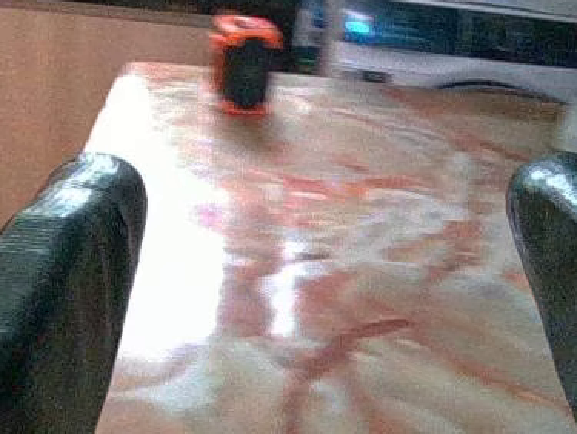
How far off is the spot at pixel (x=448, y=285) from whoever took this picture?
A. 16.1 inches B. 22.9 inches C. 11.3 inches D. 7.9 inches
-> A
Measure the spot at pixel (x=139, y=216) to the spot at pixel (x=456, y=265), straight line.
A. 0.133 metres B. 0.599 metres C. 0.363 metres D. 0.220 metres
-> C
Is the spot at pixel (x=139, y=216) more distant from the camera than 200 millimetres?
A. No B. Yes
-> A
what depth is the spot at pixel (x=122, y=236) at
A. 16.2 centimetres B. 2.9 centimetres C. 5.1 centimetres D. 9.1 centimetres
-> D
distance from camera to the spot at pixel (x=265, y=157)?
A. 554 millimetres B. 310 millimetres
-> A
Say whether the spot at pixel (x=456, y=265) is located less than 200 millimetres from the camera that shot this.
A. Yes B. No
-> B
